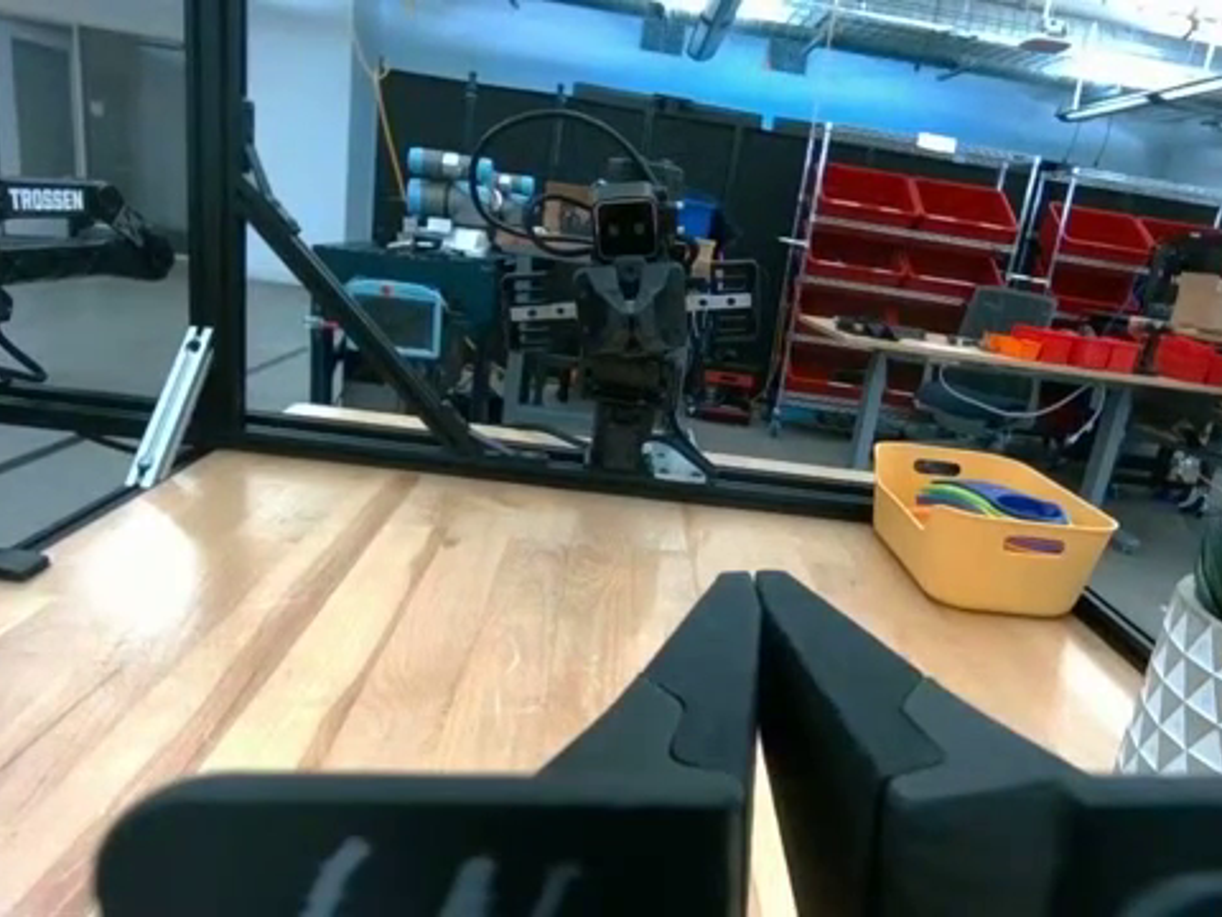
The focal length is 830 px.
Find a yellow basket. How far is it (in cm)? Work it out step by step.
Position in the image: (989, 564)
Opposite edges: (874, 516), (1104, 549)
Size in the image = sqrt((1104 - 874)^2 + (549 - 516)^2) = 232 px
Real size ≈ 18.2 cm
Depth = focal length * real size / size in the image = 830 * 18.2 / 232 = 65.1 cm
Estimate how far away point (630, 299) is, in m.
0.58
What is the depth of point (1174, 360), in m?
3.38
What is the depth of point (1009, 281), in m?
4.24
